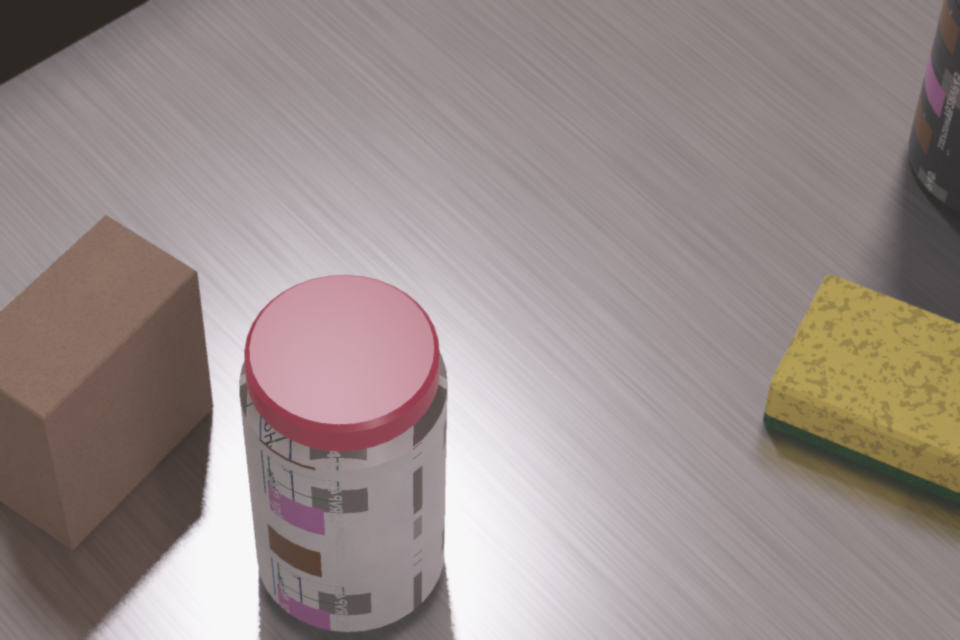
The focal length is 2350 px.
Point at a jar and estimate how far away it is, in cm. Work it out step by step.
Position in the image: (346, 451)
Edges: (245, 453), (446, 453)
Apparent size = 446 - 245 = 201 px
Physical size: about 6.9 cm
Depth = focal length * physical size / apparent size = 2350 * 6.9 / 201 = 80.7 cm
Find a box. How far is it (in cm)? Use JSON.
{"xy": [98, 378], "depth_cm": 84.1}
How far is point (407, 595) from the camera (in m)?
0.862
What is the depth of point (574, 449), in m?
0.926
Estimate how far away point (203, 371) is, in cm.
90.9
